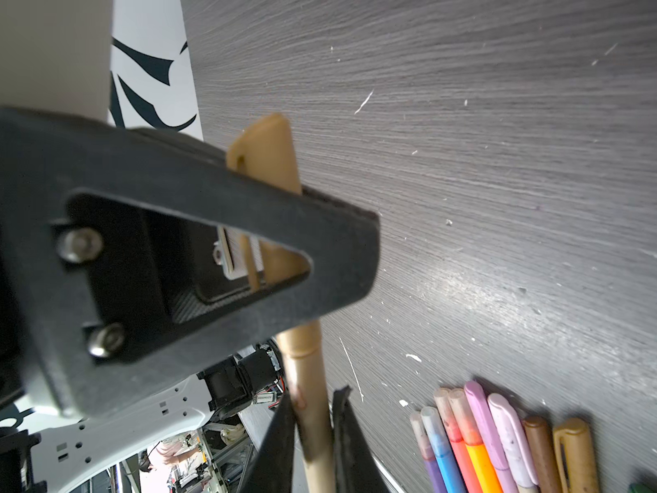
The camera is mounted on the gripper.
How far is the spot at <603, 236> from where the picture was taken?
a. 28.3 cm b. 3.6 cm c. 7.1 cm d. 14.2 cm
d.
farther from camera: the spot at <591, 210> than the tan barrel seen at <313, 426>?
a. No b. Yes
b.
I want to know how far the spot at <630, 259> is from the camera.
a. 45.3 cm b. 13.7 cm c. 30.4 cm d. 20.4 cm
b.
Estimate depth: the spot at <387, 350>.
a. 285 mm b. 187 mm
a.
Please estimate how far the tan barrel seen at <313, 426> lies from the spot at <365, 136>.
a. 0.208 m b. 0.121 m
a.
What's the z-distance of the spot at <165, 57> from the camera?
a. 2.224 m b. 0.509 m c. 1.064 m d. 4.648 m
b.
